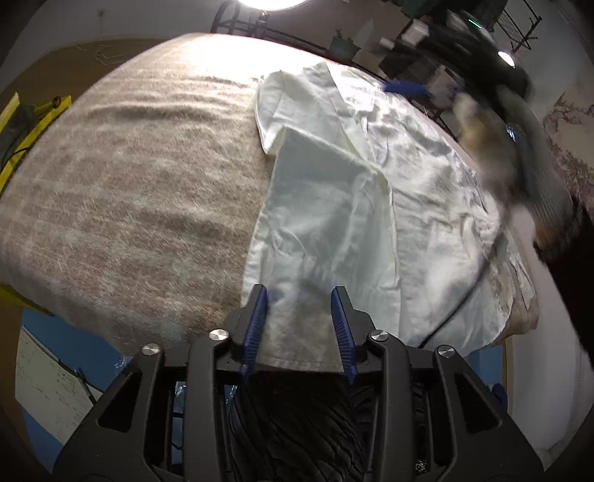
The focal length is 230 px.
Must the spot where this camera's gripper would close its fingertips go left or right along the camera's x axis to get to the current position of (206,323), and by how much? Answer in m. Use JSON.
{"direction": "left", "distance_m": 0.054}

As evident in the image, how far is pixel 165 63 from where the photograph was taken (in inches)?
10.36

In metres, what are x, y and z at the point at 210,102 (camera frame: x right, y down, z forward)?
(-0.107, -0.157, 0.224)

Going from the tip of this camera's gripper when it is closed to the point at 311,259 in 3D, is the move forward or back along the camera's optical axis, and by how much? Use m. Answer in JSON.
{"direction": "forward", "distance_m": 0.022}

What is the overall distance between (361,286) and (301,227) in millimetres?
62

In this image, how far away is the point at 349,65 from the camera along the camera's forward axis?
2.974ft

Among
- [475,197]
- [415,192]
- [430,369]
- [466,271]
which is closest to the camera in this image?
[430,369]

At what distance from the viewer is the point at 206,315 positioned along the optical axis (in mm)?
120

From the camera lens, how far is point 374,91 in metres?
0.417

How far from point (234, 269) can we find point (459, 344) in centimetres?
22.0

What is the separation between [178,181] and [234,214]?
56mm

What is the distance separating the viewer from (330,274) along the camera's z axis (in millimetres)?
155

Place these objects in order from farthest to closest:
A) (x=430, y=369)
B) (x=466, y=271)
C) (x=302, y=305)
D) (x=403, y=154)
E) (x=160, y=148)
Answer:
(x=403, y=154) > (x=466, y=271) > (x=160, y=148) > (x=302, y=305) > (x=430, y=369)

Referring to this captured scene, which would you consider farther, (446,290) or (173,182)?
(446,290)

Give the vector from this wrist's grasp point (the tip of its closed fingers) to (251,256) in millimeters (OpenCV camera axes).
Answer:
(-30, -20, 12)

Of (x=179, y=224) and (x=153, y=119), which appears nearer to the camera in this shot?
(x=179, y=224)

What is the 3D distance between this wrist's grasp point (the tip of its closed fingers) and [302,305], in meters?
0.012

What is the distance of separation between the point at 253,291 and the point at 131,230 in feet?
0.323

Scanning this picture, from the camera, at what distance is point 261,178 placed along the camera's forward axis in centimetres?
18.7

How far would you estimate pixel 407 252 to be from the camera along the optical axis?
0.197 m

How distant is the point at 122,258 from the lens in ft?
0.379

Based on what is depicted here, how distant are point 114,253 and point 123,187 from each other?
0.189 feet

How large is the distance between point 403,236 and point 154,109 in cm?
29.9

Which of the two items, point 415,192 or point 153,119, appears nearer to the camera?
point 153,119

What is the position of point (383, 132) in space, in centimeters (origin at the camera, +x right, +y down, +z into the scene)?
(12.9, -15.7, 30.8)

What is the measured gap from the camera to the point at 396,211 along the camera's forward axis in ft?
0.708

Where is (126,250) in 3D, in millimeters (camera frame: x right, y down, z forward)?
(-116, 11, 119)
